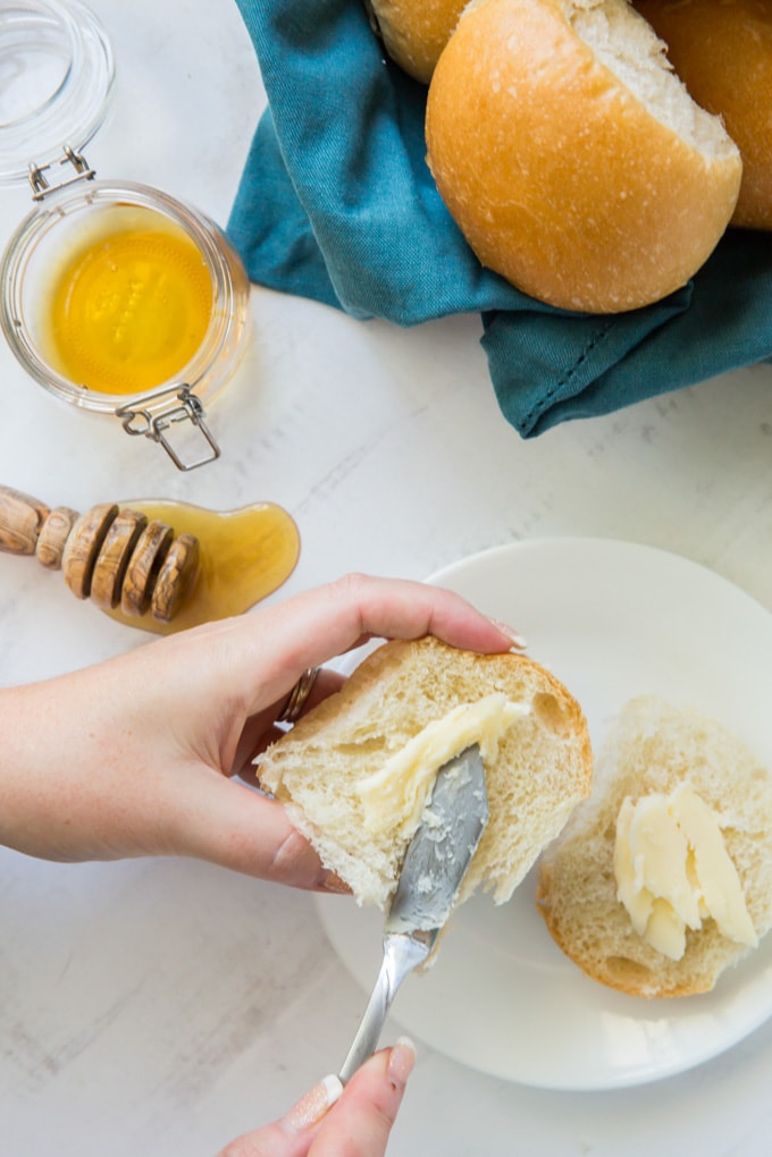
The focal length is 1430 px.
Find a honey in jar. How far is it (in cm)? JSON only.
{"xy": [128, 303], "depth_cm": 42.5}
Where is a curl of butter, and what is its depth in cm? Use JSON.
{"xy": [676, 871], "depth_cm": 39.8}
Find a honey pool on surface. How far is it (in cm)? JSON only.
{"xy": [225, 559], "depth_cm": 43.6}
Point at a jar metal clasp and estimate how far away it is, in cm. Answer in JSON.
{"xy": [167, 416], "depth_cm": 42.4}
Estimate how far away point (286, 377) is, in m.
0.439
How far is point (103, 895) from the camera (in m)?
0.441
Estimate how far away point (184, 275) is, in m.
0.427
